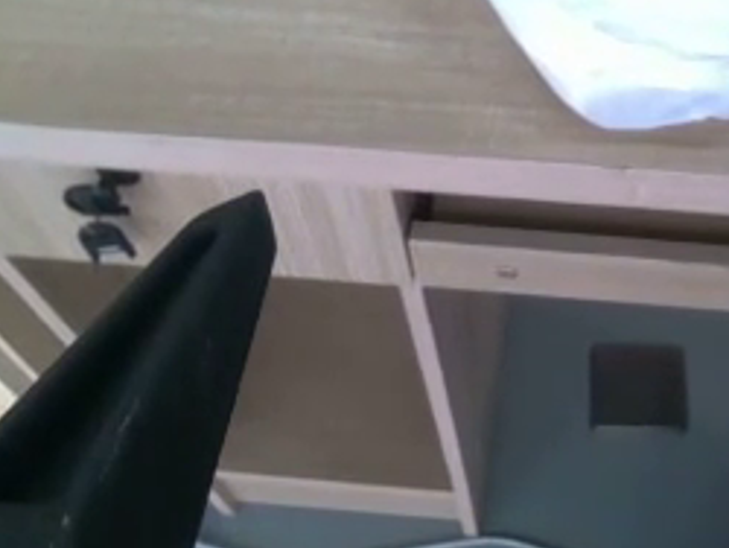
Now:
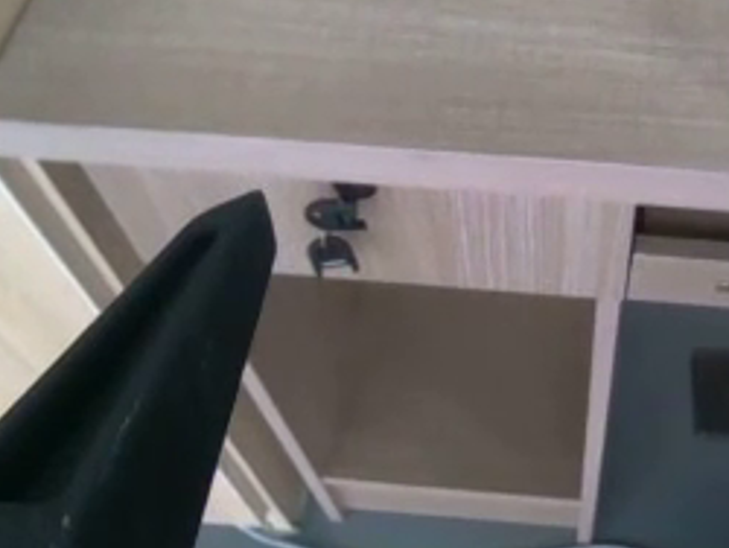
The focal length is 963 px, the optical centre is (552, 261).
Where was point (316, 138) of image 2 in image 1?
[63, 124]
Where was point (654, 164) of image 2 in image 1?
[387, 148]
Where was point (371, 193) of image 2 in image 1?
[136, 179]
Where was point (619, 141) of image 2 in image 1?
[354, 125]
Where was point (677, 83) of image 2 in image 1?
[424, 68]
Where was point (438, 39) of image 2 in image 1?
[195, 27]
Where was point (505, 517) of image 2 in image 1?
[394, 510]
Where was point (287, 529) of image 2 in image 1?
hidden
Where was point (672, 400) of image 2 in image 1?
[568, 395]
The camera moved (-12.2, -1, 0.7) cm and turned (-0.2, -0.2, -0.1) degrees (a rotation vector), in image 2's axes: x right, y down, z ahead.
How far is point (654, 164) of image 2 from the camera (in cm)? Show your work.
In image 1: (387, 148)
Lens distortion: small
With the camera's turn undone = (387, 148) rotated by (0.2, 0.2, 0.1) degrees = (391, 144)
Shift in x = 391 - 654 = -263 px
Pixels from centre = 391 - 552 = -161 px
Depth = (focal length · move right - pixels from centre · move ahead) / shift = (963 · (-12.2) - (-161) · 0.7) / (-263) = (-11748.6 - (-112.7)) / (-263) = -11635.9 / (-263) = 44.2 cm
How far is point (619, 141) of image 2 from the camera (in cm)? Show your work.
In image 1: (354, 125)
Lens distortion: small
With the camera's turn undone = (354, 125) rotated by (0.2, 0.2, 0.1) degrees = (358, 121)
Shift in x = 358 - 619 = -261 px
Pixels from centre = 358 - 552 = -194 px
Depth = (focal length · move right - pixels from centre · move ahead) / shift = (963 · (-12.2) - (-194) · 0.7) / (-261) = (-11748.6 - (-135.8)) / (-261) = -11612.8 / (-261) = 44.5 cm
